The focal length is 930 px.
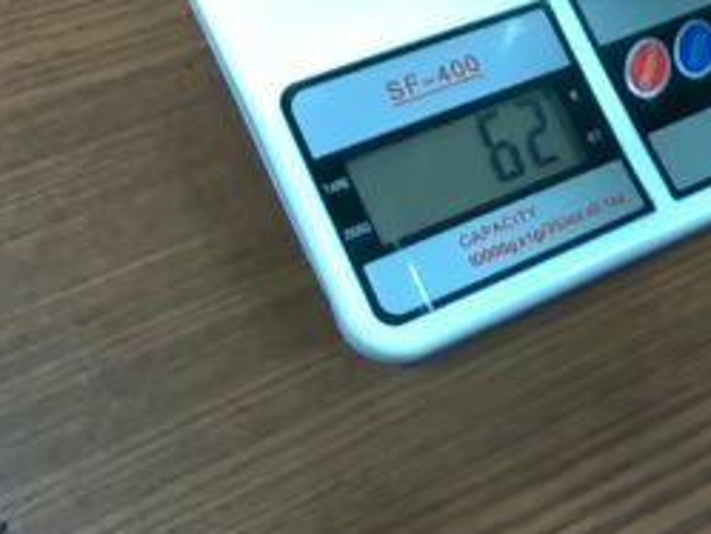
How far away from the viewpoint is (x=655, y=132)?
207 millimetres

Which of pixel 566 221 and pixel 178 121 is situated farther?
pixel 178 121

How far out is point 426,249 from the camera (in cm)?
19.4

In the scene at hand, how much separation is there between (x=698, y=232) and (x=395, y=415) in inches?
3.44

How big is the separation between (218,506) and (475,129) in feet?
0.31

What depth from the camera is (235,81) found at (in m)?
0.20

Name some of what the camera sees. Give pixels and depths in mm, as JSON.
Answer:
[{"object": "scale", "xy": [506, 124], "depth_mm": 203}]

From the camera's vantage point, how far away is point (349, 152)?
0.644ft

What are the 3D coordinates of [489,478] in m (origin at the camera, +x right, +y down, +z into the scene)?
(0.029, 0.045, 0.198)

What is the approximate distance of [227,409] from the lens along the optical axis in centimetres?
19.9

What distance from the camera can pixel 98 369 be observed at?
20.0 centimetres

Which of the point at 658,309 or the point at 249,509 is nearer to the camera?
the point at 249,509

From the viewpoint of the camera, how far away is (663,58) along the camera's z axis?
0.694 feet

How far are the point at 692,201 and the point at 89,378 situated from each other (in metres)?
0.14

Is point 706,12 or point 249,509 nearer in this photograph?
point 249,509

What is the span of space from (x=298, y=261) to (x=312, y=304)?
0.034 ft

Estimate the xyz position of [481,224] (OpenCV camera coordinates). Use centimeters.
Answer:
(2.7, -0.9, 19.7)

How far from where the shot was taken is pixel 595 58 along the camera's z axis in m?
0.21
